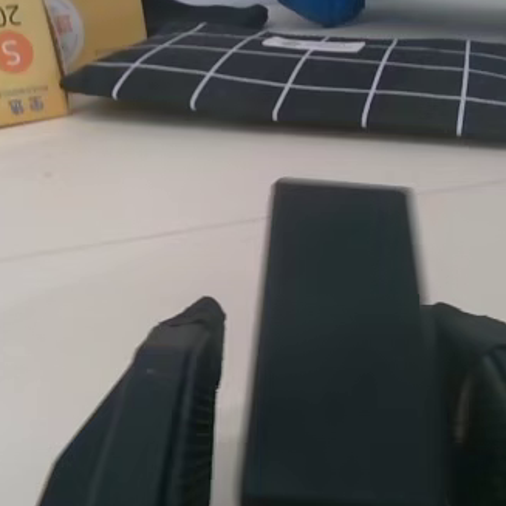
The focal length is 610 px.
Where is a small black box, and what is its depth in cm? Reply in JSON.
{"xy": [341, 485], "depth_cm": 6.7}
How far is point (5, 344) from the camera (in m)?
0.163
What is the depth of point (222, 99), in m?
0.280
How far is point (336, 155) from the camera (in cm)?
26.0
